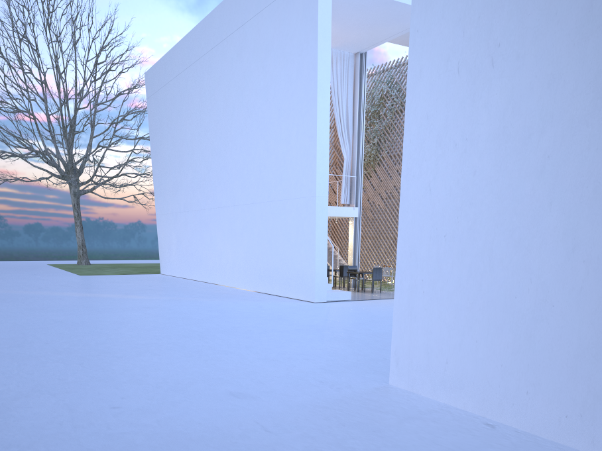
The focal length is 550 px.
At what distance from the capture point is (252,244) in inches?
381

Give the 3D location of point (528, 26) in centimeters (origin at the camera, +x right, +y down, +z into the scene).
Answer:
(92, -75, 263)

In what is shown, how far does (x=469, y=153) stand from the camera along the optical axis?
9.32ft

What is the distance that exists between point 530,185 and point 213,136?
8.97 meters

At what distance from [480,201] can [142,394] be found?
6.59 ft

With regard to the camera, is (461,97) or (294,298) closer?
(461,97)

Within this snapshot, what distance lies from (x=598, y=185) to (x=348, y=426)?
1.38 m

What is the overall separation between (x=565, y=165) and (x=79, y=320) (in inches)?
199

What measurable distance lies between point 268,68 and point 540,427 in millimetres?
7580

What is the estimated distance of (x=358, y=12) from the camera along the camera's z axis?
8.97m

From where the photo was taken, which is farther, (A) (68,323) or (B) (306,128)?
(B) (306,128)

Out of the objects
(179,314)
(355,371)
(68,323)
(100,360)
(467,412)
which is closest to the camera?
(467,412)

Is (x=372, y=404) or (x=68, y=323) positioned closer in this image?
(x=372, y=404)

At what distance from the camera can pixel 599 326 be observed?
84.1 inches

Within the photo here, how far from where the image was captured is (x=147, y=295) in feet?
28.8

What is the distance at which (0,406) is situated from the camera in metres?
2.73

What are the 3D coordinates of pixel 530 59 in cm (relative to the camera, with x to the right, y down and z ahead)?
(93, -63, 260)

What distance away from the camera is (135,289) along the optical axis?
9837 millimetres

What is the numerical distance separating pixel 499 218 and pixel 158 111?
12.1m

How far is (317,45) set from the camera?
797 centimetres

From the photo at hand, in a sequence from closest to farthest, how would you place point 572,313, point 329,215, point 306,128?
1. point 572,313
2. point 306,128
3. point 329,215

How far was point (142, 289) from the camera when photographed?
388 inches

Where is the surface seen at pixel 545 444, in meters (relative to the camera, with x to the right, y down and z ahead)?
(1.06, 0.89, 2.18)
